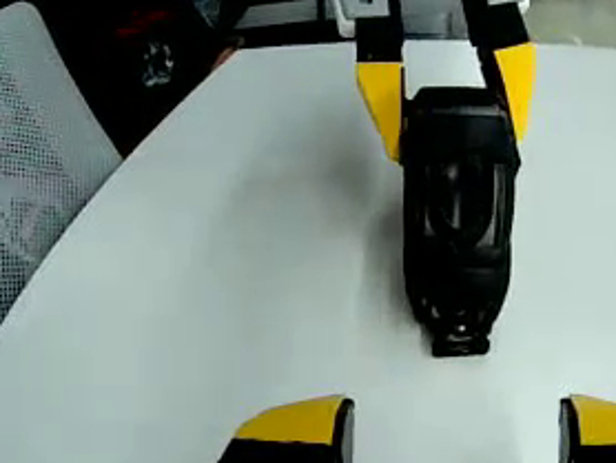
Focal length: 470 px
Compare the depth of the tape measure at 462,207 and the surface at 120,335; which is closer to the camera?
tape measure at 462,207
The surface at 260,134 nearer to the lens than the surface at 145,446?
no
quick check: the surface at 475,118 or the surface at 599,182 closer to cam?
surface at 475,118
Please report the distance between the lens and the surface at 459,408. (in mm) Just the number.
167
